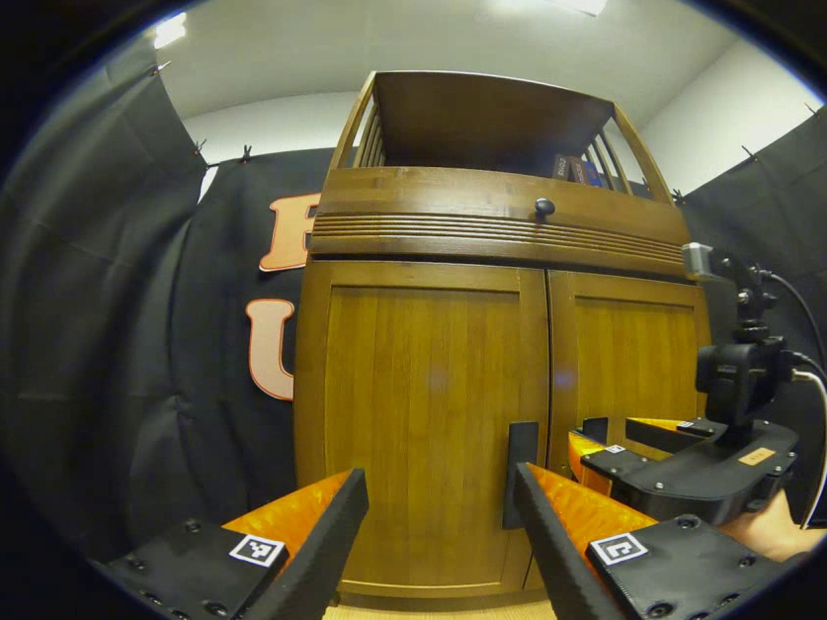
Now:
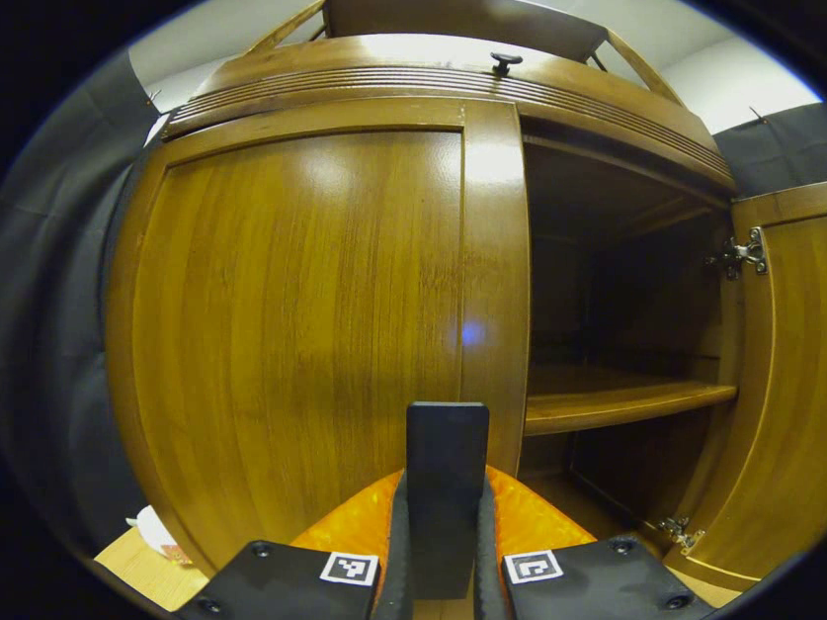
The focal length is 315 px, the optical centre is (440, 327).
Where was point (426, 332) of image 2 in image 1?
[518, 376]
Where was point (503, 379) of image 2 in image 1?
[556, 397]
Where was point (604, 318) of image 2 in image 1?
hidden
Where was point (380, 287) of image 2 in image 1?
[495, 354]
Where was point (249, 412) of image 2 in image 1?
[419, 424]
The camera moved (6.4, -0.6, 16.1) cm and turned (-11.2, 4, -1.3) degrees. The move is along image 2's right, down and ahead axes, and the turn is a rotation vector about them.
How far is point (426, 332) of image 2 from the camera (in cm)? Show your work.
Same point in image 1: (518, 376)
Lens distortion: too large to triangulate
Depth by eye ≈ 15.7 cm
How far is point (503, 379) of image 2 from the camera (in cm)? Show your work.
Same point in image 1: (556, 397)
Lens distortion: too large to triangulate
Depth by eye ≈ 15.5 cm
